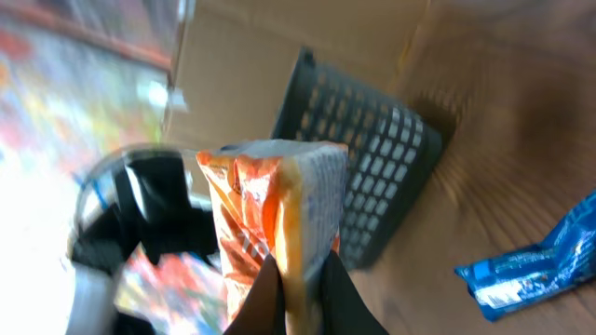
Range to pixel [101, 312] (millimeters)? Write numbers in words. three hundred ninety-nine millimetres
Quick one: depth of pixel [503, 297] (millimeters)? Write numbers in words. two hundred seventy-nine millimetres
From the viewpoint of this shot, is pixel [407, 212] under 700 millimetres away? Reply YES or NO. YES
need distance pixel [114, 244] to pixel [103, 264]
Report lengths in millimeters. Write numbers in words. thirty-three millimetres
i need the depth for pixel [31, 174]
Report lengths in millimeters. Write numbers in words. one thousand twenty-eight millimetres
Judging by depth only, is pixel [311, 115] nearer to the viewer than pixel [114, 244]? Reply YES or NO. NO
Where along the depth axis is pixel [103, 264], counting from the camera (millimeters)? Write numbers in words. three hundred forty-three millimetres
